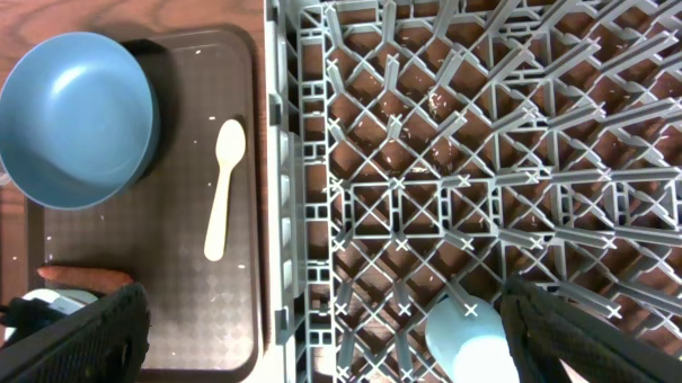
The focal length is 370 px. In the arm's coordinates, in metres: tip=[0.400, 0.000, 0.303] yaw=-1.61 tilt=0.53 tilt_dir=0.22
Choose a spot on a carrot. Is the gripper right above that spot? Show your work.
Carrot: at (94, 279)
Spot straight below the gripper: (361, 234)
Gap right in the image ≈ -0.307 m
Gap up in the image ≈ -0.058 m
Image right, in the arm's axes = (cos(yaw), sin(yaw)) = (cos(-1.61), sin(-1.61)) = (-0.039, -0.999)
Image up, in the arm's axes = (-sin(yaw), cos(yaw)) = (0.999, -0.039)
Move = gap right × image right + gap up × image up = -0.307 × (-0.039, -0.999) + (-0.058) × (0.999, -0.039) = (-0.046, 0.309) m
Goal = tip + move = (0.400, 0.000) + (-0.046, 0.309) = (0.354, 0.309) m
Distance to move = √((-0.046)² + 0.309²) = 0.312 m
Lined up (within 0.02 m)? 0.312 ≥ 0.02, so no
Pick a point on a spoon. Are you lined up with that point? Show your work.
Spoon: at (232, 139)
Spot straight below the gripper: (361, 234)
Gap right in the image ≈ -0.145 m
Gap up in the image ≈ 0.105 m
Image right, in the arm's axes = (cos(yaw), sin(yaw)) = (cos(-1.61), sin(-1.61)) = (-0.039, -0.999)
Image up, in the arm's axes = (-sin(yaw), cos(yaw)) = (0.999, -0.039)
Move = gap right × image right + gap up × image up = -0.145 × (-0.039, -0.999) + 0.105 × (0.999, -0.039) = (0.111, 0.141) m
Goal = tip + move = (0.400, 0.000) + (0.111, 0.141) = (0.511, 0.141) m
Distance to move = √(0.111² + 0.141²) = 0.179 m
Lined up (within 0.02 m)? 0.179 ≥ 0.02, so no
